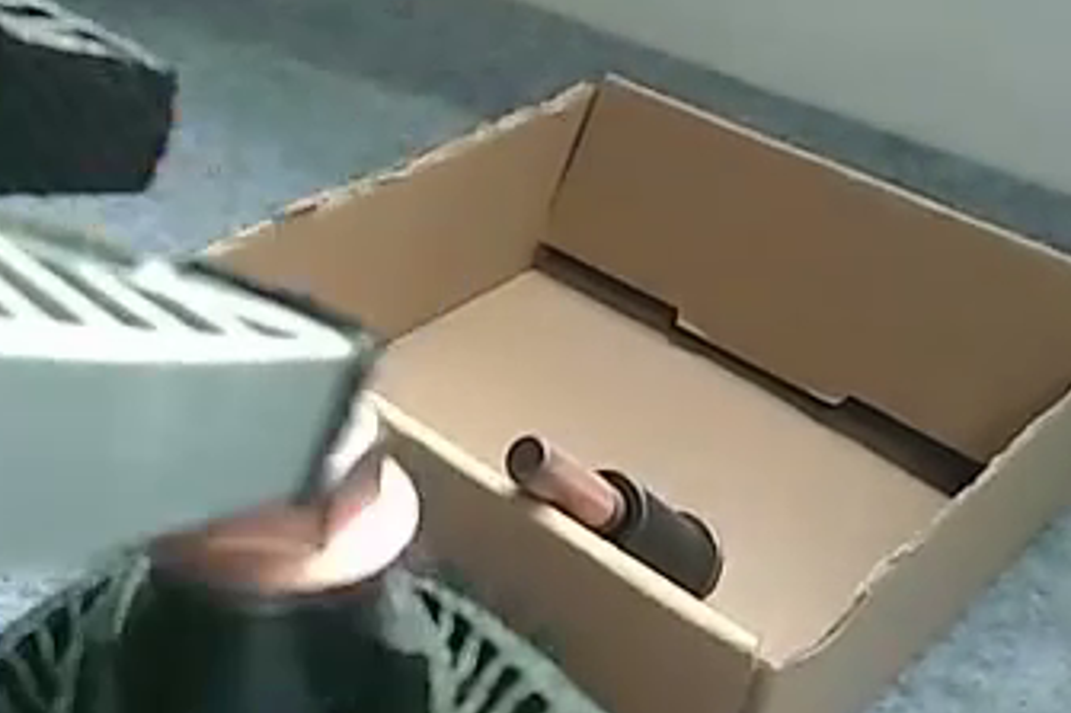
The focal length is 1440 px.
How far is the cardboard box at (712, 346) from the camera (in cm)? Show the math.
Actual size ≈ 16.2 cm
Edges: (491, 125), (968, 602)
Size in the image = √((968 − 491)² + (602 − 125)²) = 675 px
Depth = focal length × actual size / size in the image = 1440 × 16.2 / 675 = 34.6 cm
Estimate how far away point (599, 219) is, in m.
0.393
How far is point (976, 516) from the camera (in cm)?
26.9
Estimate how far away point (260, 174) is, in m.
0.458
